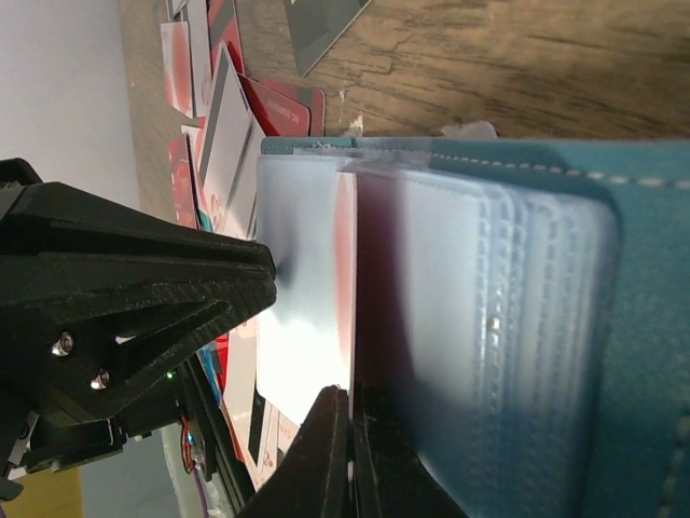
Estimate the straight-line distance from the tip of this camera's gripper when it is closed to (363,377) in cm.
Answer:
0.8

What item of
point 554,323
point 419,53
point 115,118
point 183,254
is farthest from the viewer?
point 115,118

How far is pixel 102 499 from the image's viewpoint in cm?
304.7

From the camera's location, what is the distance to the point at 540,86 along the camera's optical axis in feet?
0.234

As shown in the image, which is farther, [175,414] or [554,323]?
[175,414]

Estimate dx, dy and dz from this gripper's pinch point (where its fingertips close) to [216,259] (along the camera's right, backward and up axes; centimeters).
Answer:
(-4.4, -4.5, 3.4)

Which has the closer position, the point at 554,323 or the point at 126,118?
the point at 554,323

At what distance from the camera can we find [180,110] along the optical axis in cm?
28.7

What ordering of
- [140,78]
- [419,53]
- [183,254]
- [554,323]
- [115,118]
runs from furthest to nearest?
[115,118] → [140,78] → [183,254] → [419,53] → [554,323]

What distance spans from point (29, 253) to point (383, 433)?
124mm

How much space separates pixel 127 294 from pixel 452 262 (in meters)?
0.094

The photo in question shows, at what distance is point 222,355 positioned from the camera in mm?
291

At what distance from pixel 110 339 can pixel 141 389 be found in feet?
0.067

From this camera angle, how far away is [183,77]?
26.8 cm

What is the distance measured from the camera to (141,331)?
153 millimetres

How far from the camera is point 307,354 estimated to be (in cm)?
12.7

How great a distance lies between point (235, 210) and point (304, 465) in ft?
0.541

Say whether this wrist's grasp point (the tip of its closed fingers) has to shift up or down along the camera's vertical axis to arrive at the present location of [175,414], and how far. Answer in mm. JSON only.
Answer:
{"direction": "down", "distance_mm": 130}

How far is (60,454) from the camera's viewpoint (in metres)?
0.364

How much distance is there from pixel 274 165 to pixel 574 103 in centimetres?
9.3

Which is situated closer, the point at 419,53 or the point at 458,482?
the point at 458,482

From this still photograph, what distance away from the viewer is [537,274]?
0.198 ft

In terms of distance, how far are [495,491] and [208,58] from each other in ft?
0.752

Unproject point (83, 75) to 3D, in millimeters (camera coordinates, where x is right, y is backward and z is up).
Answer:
(-330, -529, 234)

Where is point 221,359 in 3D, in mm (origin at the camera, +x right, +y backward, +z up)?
(-86, -297, -71)

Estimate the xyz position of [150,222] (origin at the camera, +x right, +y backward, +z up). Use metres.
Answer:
(-0.063, -0.137, 0.012)

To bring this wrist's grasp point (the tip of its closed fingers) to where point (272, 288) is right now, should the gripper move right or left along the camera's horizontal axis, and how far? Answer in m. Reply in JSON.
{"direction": "left", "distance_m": 0.025}
